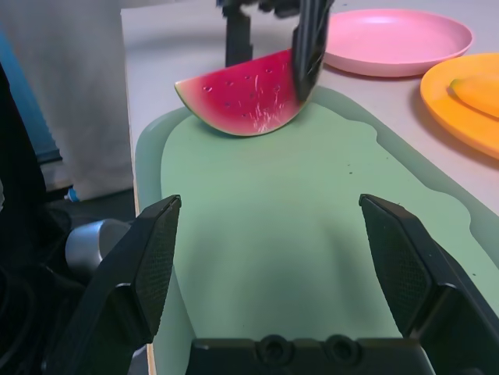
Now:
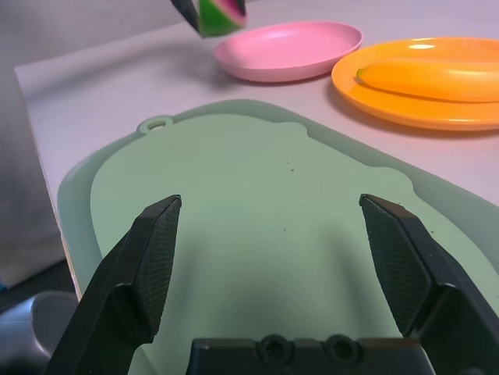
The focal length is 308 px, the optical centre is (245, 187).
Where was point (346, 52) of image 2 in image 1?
[447, 57]
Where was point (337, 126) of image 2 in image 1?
[410, 138]
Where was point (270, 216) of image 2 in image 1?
[315, 212]
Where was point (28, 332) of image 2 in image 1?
[95, 247]
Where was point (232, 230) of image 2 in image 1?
[278, 214]
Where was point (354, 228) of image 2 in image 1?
hidden
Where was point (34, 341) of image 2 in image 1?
[98, 254]
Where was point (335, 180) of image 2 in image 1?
[389, 193]
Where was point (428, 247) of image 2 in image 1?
on the gripper
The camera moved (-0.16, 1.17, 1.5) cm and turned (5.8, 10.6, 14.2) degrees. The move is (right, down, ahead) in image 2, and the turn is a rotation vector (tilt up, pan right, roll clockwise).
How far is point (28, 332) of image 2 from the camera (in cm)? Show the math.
In image 1: (95, 247)
Lens distortion: small
Without the rotation = (95, 247) rotated by (-5.8, -10.6, -14.2) degrees = (38, 337)
Shift in x = 38 − 28 = 10 px
Pixels from centre = 38 − 245 = -207 px
Depth = (focal length × move right − pixels from centre × move ahead) / shift = (308 × (-0.16) − (-207) × 1.5) / 10 = (-49.28 − (-310.5)) / 10 = 261.22 / 10 = 26.1 cm
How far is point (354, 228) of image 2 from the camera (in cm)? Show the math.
In image 1: hidden, so can't triangulate
Depth by eye ≈ 18.1 cm
